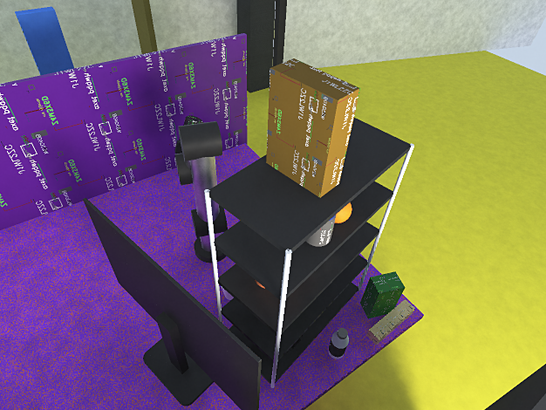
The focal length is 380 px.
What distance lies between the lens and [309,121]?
692 mm

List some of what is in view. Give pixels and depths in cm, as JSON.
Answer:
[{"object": "monitor", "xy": [180, 327], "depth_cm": 95.1}, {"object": "box", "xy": [390, 322], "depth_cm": 125.3}]

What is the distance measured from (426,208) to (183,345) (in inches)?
86.26

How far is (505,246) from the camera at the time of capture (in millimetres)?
2503

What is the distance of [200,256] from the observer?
1427 millimetres

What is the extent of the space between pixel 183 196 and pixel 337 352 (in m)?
0.93

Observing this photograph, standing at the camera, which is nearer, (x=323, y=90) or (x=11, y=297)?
(x=323, y=90)

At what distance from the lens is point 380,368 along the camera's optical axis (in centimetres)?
189.3

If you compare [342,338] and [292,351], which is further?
[292,351]

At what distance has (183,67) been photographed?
1.53 meters

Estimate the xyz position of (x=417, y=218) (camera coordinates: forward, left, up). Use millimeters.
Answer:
(2650, -1012, -94)

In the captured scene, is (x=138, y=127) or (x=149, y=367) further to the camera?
(x=138, y=127)

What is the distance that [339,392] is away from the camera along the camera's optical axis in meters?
1.80

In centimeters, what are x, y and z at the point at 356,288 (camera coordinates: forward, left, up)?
(137.2, -30.2, -30.2)

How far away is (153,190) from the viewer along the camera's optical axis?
1706mm

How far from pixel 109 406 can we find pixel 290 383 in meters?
0.52

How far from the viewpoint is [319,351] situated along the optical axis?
121.2cm

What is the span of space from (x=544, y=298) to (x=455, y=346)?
2.328 ft
